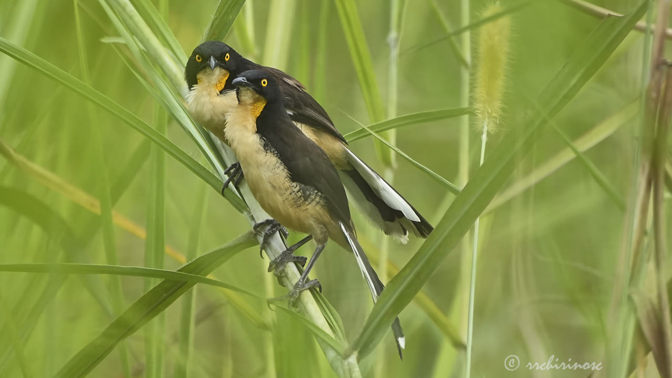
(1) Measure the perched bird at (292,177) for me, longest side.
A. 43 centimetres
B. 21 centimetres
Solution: B. 21 centimetres
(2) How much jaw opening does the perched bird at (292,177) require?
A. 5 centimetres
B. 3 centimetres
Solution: A. 5 centimetres
